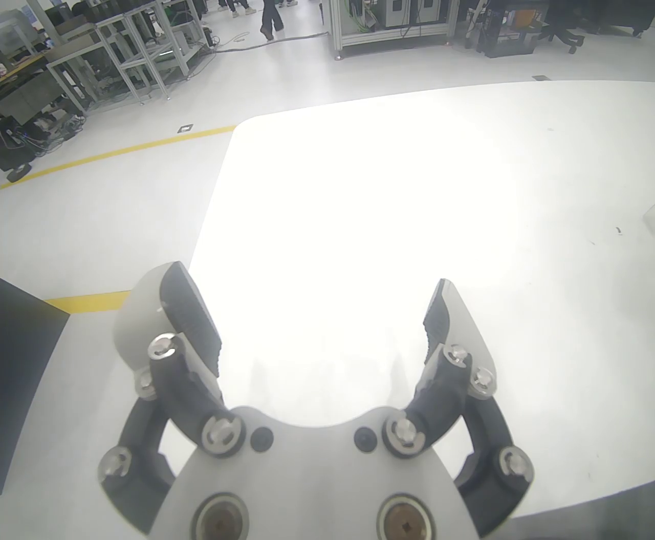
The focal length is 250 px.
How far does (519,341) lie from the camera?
19.2cm

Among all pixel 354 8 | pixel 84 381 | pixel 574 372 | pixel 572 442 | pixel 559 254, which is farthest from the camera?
pixel 354 8

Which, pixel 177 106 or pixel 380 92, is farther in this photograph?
pixel 177 106

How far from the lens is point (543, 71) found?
6.199ft

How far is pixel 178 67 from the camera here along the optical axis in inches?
124.98

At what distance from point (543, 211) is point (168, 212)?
183.8 centimetres

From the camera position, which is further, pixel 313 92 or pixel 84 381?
pixel 313 92

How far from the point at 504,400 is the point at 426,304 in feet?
0.30

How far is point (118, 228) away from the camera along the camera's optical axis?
1.58 metres

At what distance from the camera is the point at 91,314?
49.09 inches

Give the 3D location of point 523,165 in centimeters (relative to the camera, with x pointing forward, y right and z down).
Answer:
(31.1, 27.4, -13.9)

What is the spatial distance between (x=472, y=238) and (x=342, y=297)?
6.09 inches

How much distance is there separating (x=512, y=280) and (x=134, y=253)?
5.785 ft

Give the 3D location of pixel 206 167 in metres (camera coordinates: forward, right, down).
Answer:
(1.800, -0.839, -0.769)

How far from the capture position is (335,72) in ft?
7.82

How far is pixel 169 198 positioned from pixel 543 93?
1932 mm

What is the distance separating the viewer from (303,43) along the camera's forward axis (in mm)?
3125

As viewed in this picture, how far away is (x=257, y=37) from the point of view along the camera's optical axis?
371.0 centimetres

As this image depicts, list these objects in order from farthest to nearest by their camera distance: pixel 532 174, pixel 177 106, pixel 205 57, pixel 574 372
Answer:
pixel 205 57 > pixel 177 106 > pixel 532 174 > pixel 574 372

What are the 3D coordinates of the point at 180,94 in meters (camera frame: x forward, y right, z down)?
(2.778, -1.645, -2.091)

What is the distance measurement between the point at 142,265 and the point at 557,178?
169.8 cm

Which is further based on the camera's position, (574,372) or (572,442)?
(574,372)

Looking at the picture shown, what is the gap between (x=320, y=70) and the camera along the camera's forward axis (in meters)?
2.49
